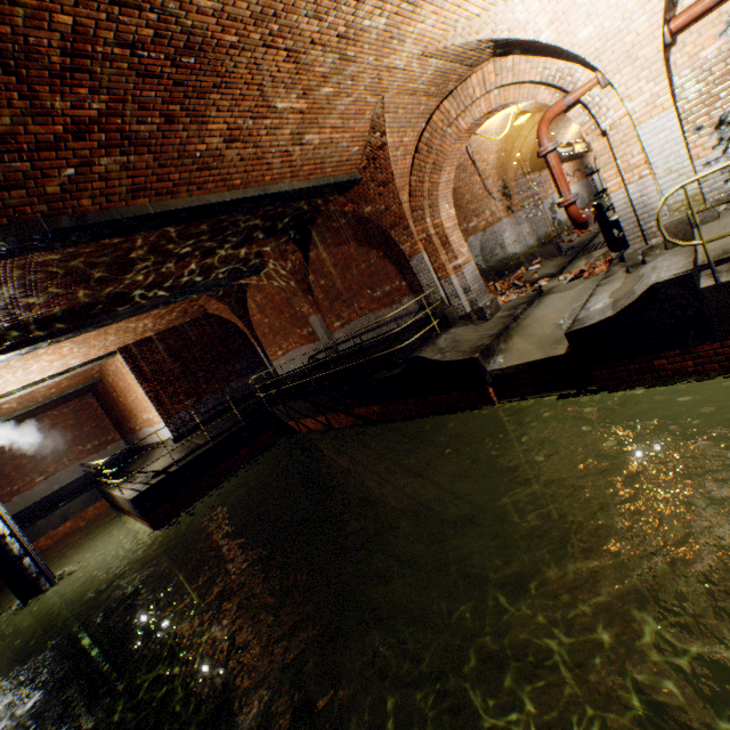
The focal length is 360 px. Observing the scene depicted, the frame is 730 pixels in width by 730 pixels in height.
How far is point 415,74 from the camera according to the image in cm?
614

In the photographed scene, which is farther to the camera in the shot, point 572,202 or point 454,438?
point 454,438

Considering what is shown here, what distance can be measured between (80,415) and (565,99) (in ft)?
80.1

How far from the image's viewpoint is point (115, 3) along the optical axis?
2855 mm

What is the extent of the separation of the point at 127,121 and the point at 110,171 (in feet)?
2.27

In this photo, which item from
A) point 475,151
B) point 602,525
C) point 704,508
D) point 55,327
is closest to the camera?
point 704,508

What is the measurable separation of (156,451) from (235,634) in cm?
792

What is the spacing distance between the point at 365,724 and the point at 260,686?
332cm

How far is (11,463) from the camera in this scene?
17781mm

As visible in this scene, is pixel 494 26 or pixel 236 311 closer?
pixel 494 26

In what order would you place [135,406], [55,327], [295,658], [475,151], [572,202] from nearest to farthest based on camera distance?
[572,202]
[55,327]
[295,658]
[475,151]
[135,406]

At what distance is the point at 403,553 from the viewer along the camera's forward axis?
10172mm

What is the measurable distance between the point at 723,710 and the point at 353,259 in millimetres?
11113

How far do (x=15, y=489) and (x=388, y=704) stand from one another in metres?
20.3

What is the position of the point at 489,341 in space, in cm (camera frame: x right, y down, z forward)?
(259, -49, 758)

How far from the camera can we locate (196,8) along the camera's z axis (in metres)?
3.21

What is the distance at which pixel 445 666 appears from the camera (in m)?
7.20

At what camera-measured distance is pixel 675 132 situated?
5.61m

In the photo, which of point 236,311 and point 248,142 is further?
point 236,311

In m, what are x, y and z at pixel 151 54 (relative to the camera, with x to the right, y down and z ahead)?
(-1.99, -2.90, 3.40)

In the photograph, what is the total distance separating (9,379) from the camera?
10.5 m

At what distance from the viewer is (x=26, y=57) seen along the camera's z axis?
2.90 metres

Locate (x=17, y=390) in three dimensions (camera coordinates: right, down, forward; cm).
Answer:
(-1064, 79, 1118)
